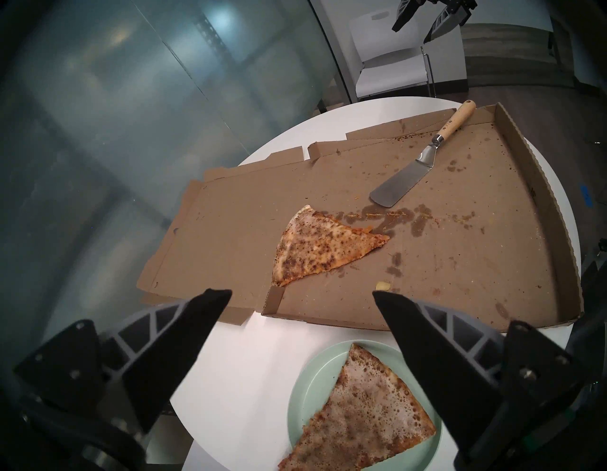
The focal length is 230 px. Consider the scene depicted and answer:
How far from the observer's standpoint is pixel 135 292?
2.228 ft

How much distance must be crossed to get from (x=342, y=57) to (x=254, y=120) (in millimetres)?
1231

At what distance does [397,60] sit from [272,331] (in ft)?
6.32

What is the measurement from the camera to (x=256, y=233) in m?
0.54

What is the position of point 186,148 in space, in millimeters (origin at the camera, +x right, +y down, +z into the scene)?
(-417, -312, 792)

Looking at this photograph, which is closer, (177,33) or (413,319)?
(413,319)

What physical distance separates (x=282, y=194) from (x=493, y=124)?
487 mm

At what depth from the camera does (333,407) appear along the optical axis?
25.7 centimetres

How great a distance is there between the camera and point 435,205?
36.7 centimetres

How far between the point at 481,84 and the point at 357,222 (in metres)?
2.17

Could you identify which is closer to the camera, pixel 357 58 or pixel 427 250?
pixel 427 250

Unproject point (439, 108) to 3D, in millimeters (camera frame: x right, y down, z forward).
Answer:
(329, -302, 502)

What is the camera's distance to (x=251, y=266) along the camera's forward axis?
483 millimetres

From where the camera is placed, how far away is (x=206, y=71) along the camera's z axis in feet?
2.66

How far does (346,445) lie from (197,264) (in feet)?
1.62

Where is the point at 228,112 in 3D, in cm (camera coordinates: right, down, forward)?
(-30.9, -51.1, 92.4)

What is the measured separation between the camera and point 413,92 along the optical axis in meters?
1.36

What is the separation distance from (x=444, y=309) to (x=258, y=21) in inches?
57.27

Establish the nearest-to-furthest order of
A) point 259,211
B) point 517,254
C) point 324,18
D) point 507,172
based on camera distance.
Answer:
point 517,254 → point 507,172 → point 259,211 → point 324,18

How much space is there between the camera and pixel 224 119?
911 mm

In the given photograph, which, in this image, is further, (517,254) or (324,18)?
(324,18)

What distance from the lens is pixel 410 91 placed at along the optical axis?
4.480ft

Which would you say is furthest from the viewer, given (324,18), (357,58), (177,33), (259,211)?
(357,58)
